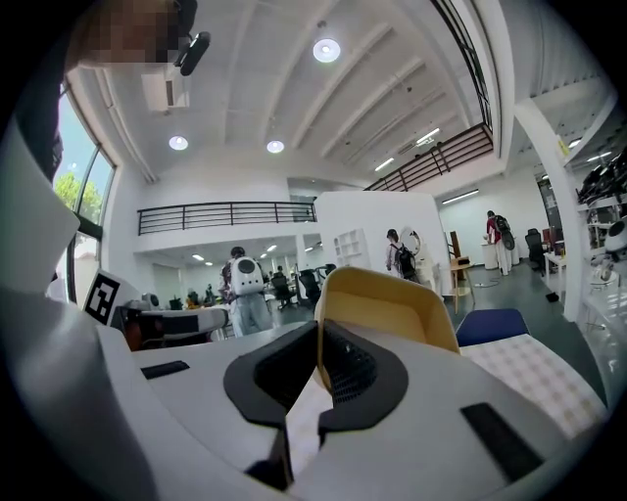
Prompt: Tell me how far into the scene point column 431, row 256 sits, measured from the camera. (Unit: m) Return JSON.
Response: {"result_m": 2.37}

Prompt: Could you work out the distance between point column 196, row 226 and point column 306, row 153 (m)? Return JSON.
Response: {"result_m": 5.45}

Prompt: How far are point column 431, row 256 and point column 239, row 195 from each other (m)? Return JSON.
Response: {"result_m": 5.64}

